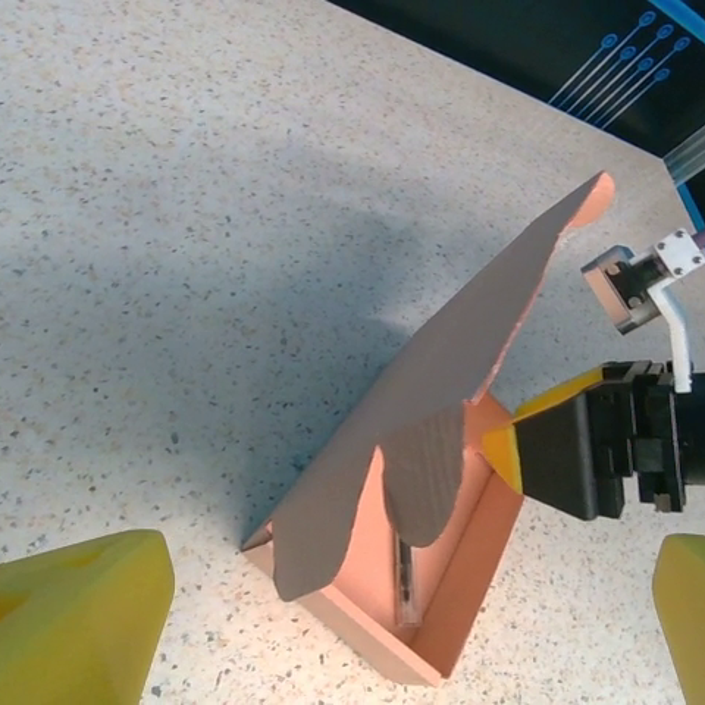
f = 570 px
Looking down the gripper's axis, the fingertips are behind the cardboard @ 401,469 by 2.2 inches.
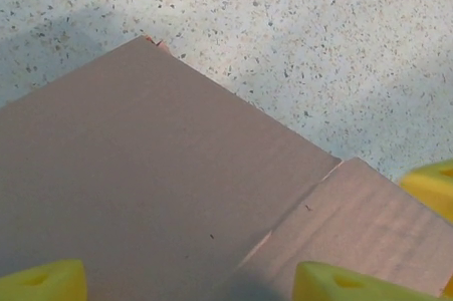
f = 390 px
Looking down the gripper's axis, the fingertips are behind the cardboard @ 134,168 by 1.6 inches.
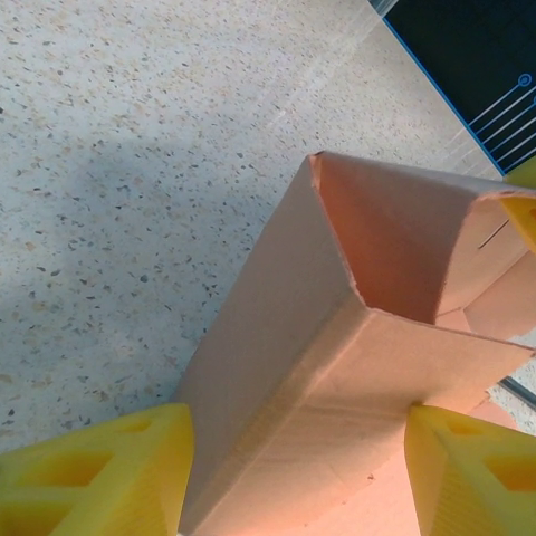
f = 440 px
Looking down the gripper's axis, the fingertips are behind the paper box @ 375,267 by 0.6 inches.
